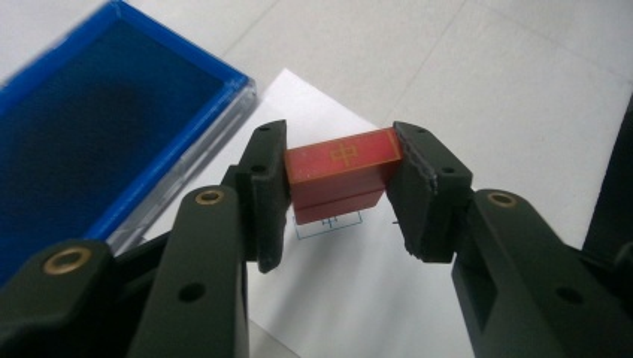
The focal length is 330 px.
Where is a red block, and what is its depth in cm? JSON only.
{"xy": [341, 169], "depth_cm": 8.2}
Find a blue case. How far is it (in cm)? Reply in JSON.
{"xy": [120, 108], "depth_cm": 14.2}
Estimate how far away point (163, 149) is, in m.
0.14
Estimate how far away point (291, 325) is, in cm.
12.9
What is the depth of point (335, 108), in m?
0.17
